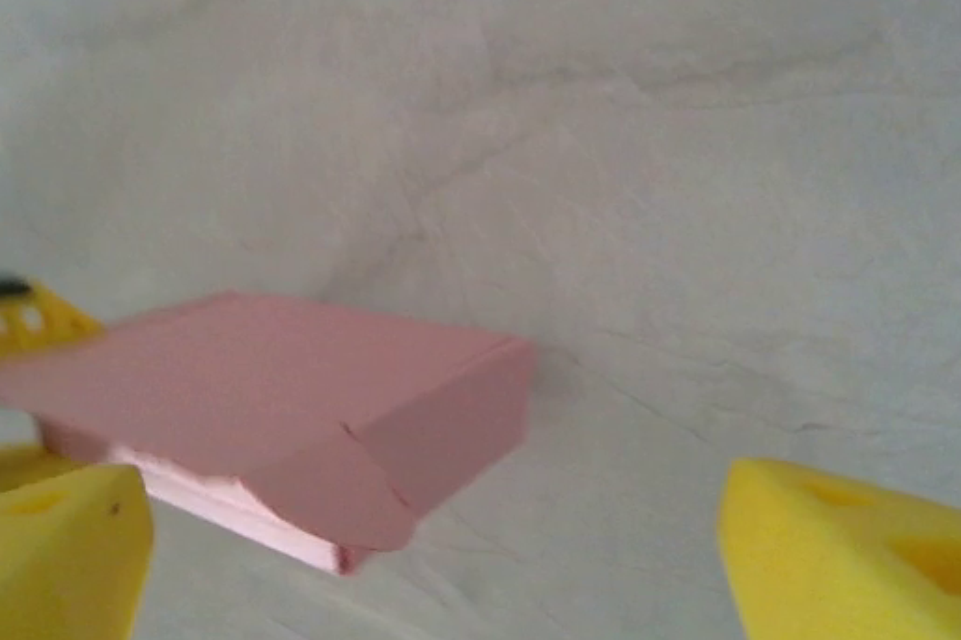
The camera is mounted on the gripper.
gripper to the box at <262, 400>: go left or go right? Left.
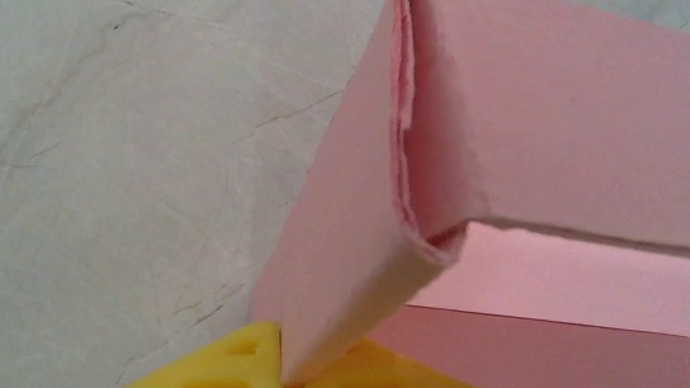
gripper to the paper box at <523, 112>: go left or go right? Right.
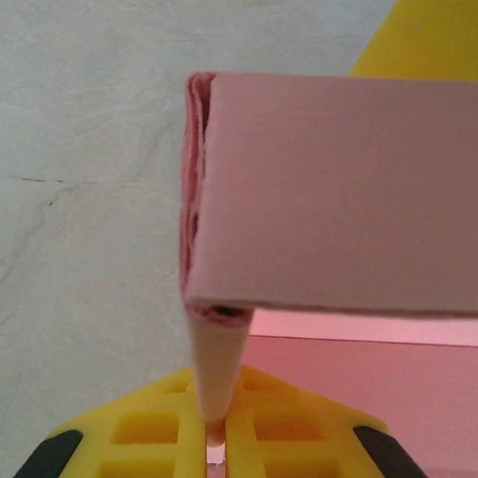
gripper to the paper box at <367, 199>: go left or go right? Right.
